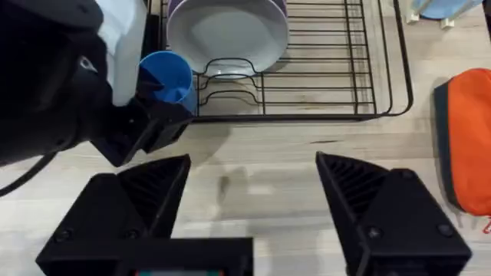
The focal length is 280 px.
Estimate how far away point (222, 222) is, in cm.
44.1
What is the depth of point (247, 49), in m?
0.45
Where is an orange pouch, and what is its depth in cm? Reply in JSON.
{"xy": [468, 146], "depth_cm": 42.4}
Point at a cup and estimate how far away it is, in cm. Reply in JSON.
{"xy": [166, 77], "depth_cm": 41.9}
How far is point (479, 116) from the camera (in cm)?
42.3
